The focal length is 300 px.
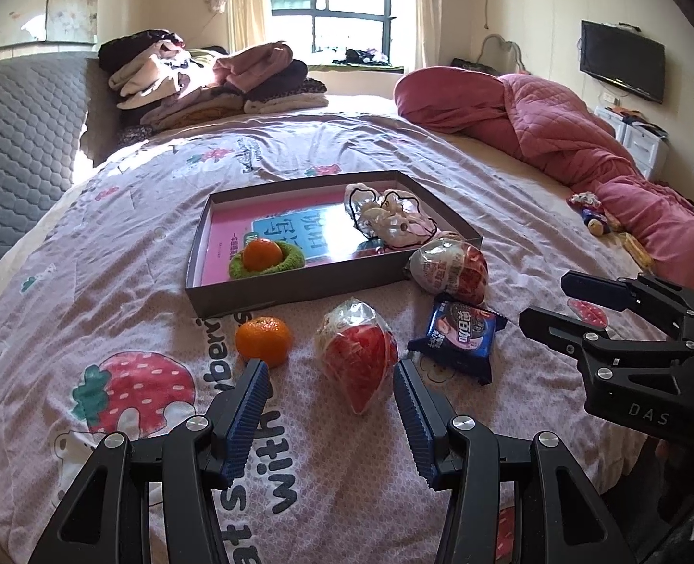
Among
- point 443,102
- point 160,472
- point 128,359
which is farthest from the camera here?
point 443,102

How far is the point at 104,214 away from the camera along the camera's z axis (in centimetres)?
40.8

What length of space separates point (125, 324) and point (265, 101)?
3.902 ft

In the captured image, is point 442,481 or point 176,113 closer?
point 442,481

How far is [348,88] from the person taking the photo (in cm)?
251.7

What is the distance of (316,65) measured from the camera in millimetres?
2312

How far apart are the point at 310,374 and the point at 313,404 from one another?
0.076ft

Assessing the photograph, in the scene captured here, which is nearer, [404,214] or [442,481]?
[442,481]

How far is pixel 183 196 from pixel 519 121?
85.7cm

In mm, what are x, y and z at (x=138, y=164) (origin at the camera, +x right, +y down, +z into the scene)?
(-548, -317, 600)

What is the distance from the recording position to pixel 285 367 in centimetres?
21.0

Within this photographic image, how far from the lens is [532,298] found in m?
0.265

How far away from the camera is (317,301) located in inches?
10.66

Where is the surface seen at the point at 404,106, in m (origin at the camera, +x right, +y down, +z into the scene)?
(0.206, -0.613, 0.893)

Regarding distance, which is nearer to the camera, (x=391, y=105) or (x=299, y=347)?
(x=299, y=347)

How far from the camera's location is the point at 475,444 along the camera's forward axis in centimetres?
6.6

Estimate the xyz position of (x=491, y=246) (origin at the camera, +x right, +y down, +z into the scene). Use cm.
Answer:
(18.2, -4.5, 34.0)

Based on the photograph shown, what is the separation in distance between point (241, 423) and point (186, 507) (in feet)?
0.125

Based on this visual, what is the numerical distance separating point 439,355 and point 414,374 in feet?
0.369

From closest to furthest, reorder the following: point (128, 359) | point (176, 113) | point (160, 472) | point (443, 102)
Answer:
point (160, 472) → point (128, 359) → point (443, 102) → point (176, 113)

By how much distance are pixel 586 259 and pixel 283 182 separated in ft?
1.508

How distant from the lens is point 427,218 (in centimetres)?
33.6

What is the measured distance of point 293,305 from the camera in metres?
0.264
